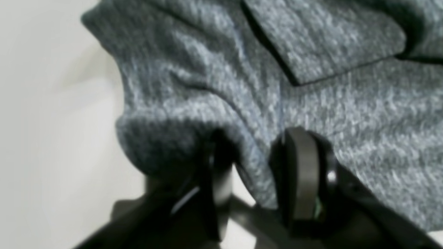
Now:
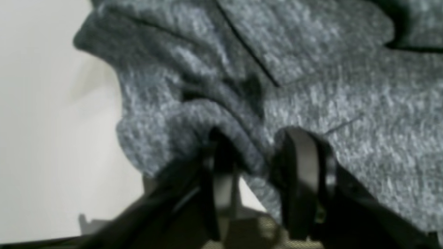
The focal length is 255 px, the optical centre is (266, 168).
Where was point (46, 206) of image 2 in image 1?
out of view
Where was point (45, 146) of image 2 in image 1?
out of view
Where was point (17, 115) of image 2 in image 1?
out of view
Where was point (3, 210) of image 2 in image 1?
out of view
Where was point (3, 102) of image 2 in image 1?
out of view
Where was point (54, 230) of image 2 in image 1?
out of view
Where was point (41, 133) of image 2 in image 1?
out of view
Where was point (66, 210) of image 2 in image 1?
out of view
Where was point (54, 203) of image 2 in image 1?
out of view
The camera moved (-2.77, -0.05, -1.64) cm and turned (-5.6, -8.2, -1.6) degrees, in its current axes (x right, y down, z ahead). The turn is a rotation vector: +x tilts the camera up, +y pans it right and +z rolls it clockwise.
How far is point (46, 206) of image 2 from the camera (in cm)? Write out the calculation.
In image 1: out of view, so can't triangulate
Depth ≈ 13.8 cm
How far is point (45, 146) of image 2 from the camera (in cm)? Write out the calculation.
In image 1: out of view, so can't triangulate
Depth ≈ 13.0 cm
